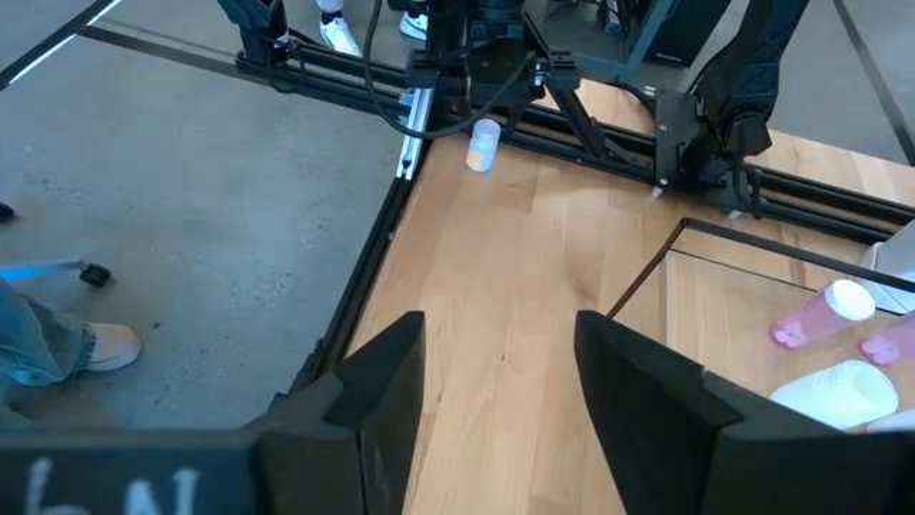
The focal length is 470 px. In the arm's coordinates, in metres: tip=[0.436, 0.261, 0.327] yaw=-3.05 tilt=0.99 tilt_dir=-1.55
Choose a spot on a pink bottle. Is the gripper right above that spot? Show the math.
Pink bottle: at (844, 305)
Where the gripper would land: below the picture
Error right in the picture ≈ 0.246 m
Error up in the picture ≈ 0.096 m
Picture right, in the arm's axes = (cos(yaw), sin(yaw)) = (cos(-3.05), sin(-3.05)) = (-0.996, -0.091)
Picture up, in the arm's axes = (-sin(yaw), cos(yaw)) = (0.091, -0.996)
Move = error right × picture right + error up × picture up = 0.246 × (-0.996, -0.091) + 0.096 × (0.091, -0.996) = (-0.236, -0.118) m
Goal = tip + move = (0.436, 0.261) + (-0.236, -0.118) = (0.200, 0.143) m
Distance to move = √((-0.236)² + (-0.118)²) = 0.264 m
Lined up (within 0.02 m)? 0.264 ≥ 0.02, so no
